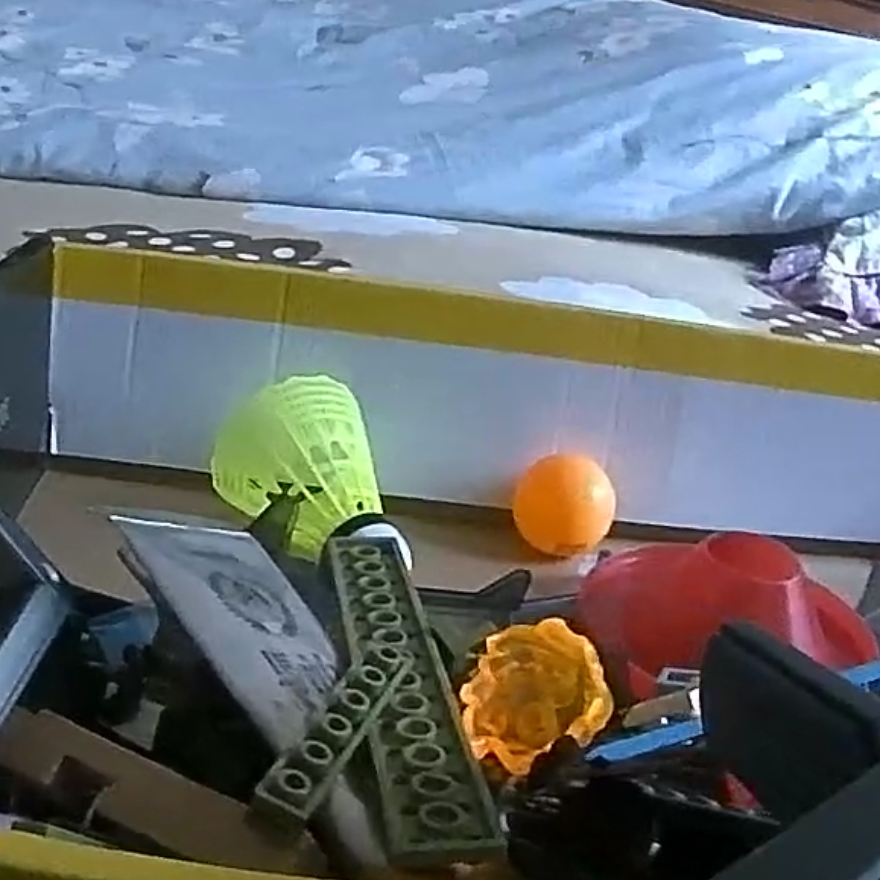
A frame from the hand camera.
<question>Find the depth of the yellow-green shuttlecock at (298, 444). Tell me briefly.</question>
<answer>396 millimeters.</answer>
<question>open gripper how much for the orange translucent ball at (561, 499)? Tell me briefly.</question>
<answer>It's about 40 millimeters across.</answer>
